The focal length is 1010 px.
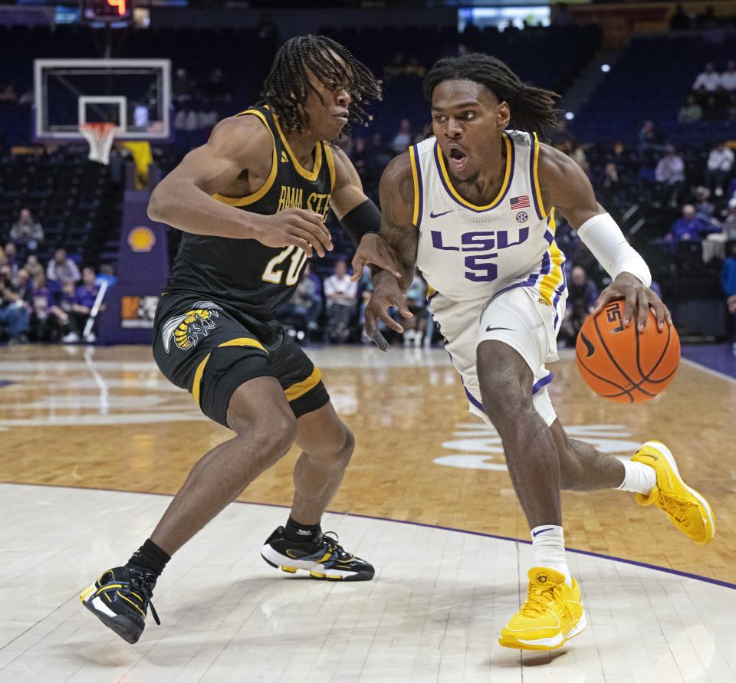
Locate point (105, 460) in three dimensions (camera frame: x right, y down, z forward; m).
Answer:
(-1.56, 0.70, 5.96)

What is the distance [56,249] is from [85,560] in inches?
596

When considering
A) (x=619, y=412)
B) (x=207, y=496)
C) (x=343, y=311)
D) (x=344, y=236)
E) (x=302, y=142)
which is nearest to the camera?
(x=207, y=496)

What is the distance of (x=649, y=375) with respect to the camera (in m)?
3.16

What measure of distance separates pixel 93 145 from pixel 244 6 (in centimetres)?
1158

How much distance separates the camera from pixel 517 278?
341 cm

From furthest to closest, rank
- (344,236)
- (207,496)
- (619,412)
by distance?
(344,236) > (619,412) > (207,496)

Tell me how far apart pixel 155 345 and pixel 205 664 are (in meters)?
1.06

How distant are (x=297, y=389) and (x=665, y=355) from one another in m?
1.21

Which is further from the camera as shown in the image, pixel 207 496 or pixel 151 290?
pixel 151 290

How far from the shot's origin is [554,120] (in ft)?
11.4

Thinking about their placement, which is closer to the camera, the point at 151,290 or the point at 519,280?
the point at 519,280

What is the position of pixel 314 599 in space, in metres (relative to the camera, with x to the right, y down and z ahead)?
(-0.18, 0.85, 3.33)

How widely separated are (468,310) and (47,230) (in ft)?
54.0

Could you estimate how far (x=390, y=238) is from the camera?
335 centimetres

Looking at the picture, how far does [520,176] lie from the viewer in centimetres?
326

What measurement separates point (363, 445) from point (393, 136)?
17.1 m

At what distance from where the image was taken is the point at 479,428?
7.29m

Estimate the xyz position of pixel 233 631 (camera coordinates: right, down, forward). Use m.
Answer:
(-0.39, 0.85, 2.94)

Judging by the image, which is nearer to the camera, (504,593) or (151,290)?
(504,593)

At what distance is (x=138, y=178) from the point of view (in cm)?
1698

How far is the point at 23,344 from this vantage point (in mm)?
15969

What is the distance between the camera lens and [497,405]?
116 inches
